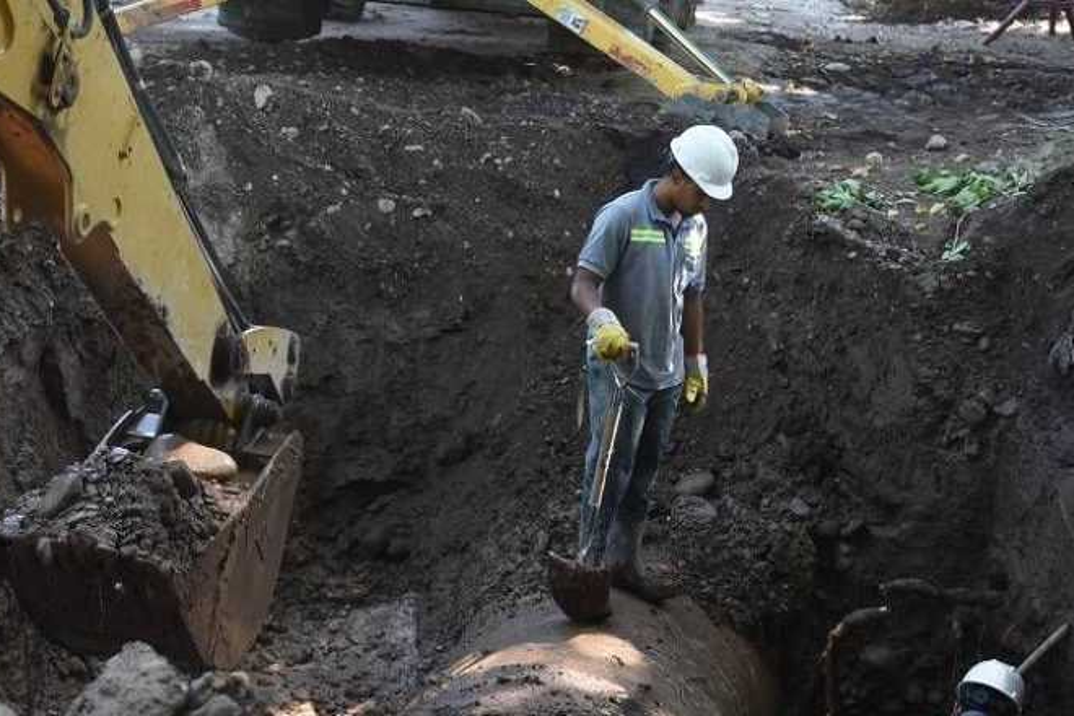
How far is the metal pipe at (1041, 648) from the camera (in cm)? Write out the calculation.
Opposite edges: (1019, 671), (1070, 624)
Actual span: about 24.9 cm
Span in pixels = sqrt((1070 - 1019)^2 + (671 - 624)^2) = 69 px
Focal length: about 1630 px
Depth = focal length * actual span / span in pixels = 1630 * 24.9 / 69 = 588.2 cm
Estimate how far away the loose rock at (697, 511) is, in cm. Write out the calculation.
Opposite edges: (670, 506), (718, 512)
Actual span: about 20.3 cm
Span in pixels = sqrt((718 - 670)^2 + (512 - 506)^2) = 48 px
Depth = focal length * actual span / span in pixels = 1630 * 20.3 / 48 = 689.4 cm
